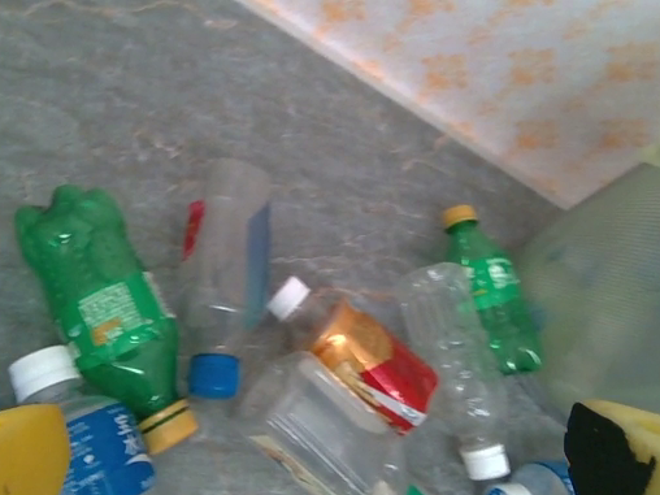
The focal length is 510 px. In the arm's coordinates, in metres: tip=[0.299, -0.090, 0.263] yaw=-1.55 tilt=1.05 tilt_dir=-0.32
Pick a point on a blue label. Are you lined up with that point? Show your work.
Blue label: pixel (109, 472)
Where the gripper would land, going straight down: (115, 487)
Offset right in the picture ≈ -0.004 m
Offset up in the picture ≈ 0.007 m
Picture right, in the arm's axes = (cos(yaw), sin(yaw)) = (cos(-1.55), sin(-1.55)) = (0.021, -1.000)
Picture up, in the arm's axes = (-sin(yaw), cos(yaw)) = (1.000, 0.021)
Move = offset right × picture right + offset up × picture up = -0.004 × (0.021, -1.000) + 0.007 × (1.000, 0.021) = (0.007, 0.004) m
New position = tip + move = (0.299, -0.090) + (0.007, 0.004) = (0.306, -0.086) m
Distance to move = √(0.007² + 0.004²) = 0.008 m
Lined up (within 0.02 m)? 0.008 < 0.02, so yes
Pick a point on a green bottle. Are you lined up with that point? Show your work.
Green bottle: pixel (496, 290)
Where the gripper would land, going straight down: (115, 487)
Offset right in the picture ≈ 0.287 m
Offset up in the picture ≈ 0.159 m
Picture right, in the arm's axes = (cos(yaw), sin(yaw)) = (cos(-1.55), sin(-1.55)) = (0.021, -1.000)
Picture up, in the arm's axes = (-sin(yaw), cos(yaw)) = (1.000, 0.021)
Move = offset right × picture right + offset up × picture up = 0.287 × (0.021, -1.000) + 0.159 × (1.000, 0.021) = (0.165, -0.284) m
New position = tip + move = (0.299, -0.090) + (0.165, -0.284) = (0.464, -0.374) m
Distance to move = √(0.165² + (-0.284)²) = 0.328 m
Lined up (within 0.02 m)? 0.328 ≥ 0.02, so no
